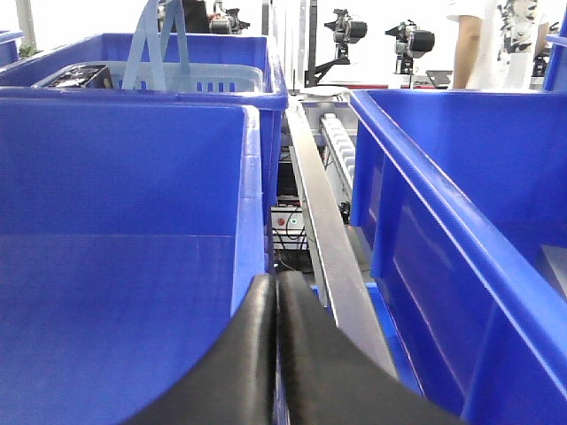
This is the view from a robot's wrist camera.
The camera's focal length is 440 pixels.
**Question:** Say the depth of the surface at (453, 91). Answer in inches. Reply in plain English.
**Answer:** Depth: 19.6 inches.

**Question:** Range to the surface at (111, 331) in inches? Reply in plain English.
**Answer:** The camera is 14.6 inches from the surface at (111, 331).

**Question:** camera to the surface at (164, 142) distance pls
Answer in inches. Reply in plain English.
**Answer:** 18.0 inches.

**Question:** Find the distance between the surface at (533, 374) and the camera. Answer in inches. Reply in plain English.
**Answer:** I'd say 7.8 inches.

**Question:** Estimate depth: the surface at (147, 101). Answer in inches. Reply in plain English.
**Answer:** Depth: 17.6 inches.

